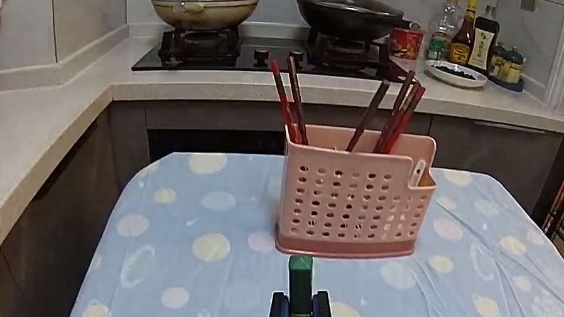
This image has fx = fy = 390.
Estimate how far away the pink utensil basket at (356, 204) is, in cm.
46.9
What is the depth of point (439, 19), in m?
1.317
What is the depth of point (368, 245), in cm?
47.6
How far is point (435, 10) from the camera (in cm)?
130.8
